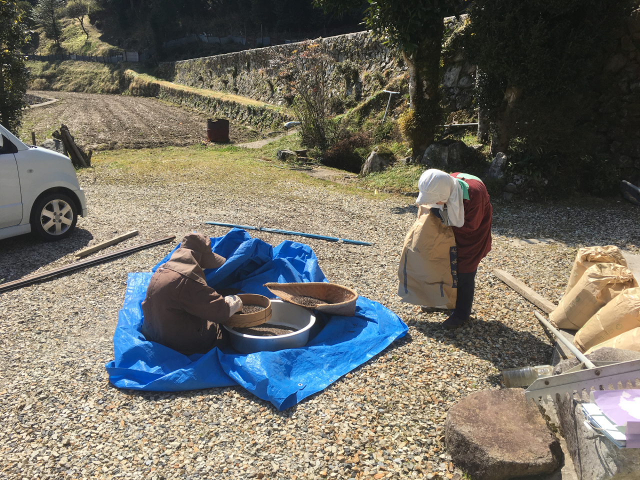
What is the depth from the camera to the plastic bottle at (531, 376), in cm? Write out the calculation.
Edge pixels: (504, 379), (552, 373)
Physical size across the line of sight: about 37.2 cm
Size in the image = sqrt((552 - 504)^2 + (379 - 373)^2) = 48 px
Focal length: about 430 px
Depth = focal length * physical size / size in the image = 430 * 37.2 / 48 = 333.3 cm
